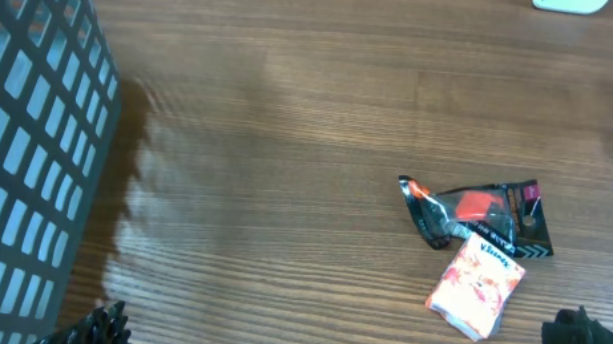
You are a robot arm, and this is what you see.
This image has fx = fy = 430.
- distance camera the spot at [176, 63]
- Maybe 18.1 inches.
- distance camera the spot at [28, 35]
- Maybe 10.1 inches.
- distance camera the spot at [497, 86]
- Maybe 18.0 inches.
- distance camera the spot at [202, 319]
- Maybe 14.0 inches.
